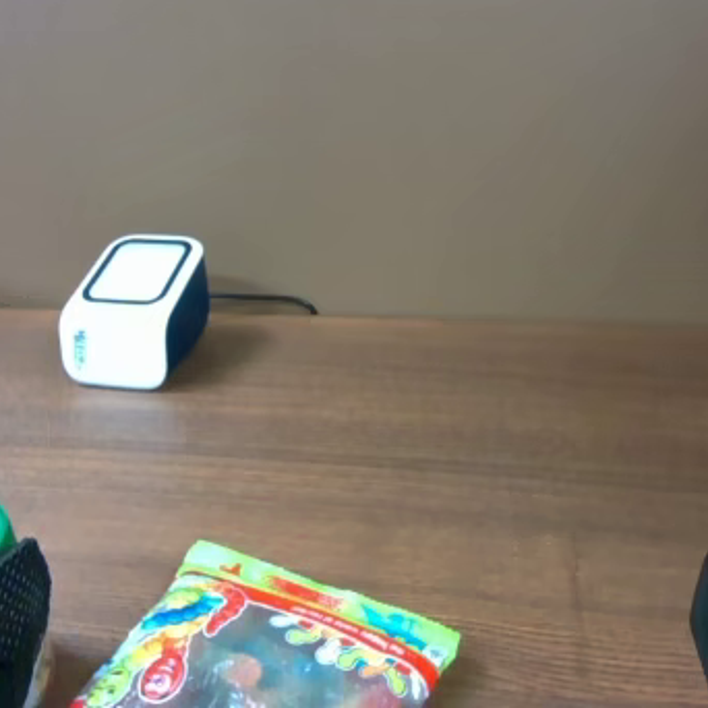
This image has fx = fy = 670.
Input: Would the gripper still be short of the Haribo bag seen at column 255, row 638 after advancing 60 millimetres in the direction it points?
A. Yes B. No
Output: A.
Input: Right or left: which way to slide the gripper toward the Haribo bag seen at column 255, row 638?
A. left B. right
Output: A.
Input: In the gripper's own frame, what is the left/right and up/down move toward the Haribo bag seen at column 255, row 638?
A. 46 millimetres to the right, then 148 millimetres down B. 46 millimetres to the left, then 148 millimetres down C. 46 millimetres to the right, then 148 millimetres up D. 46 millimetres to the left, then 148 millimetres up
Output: B.
